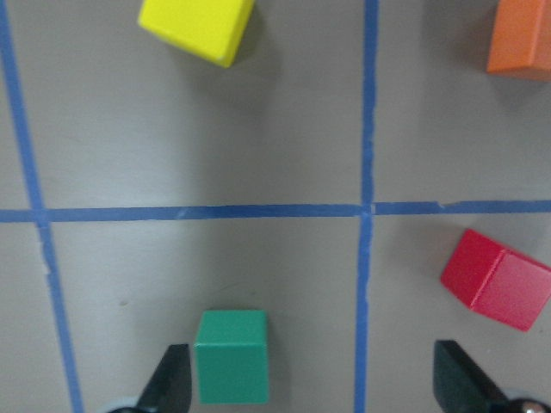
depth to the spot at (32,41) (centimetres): 29
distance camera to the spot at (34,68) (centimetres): 29
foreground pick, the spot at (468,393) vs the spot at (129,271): spot at (468,393)
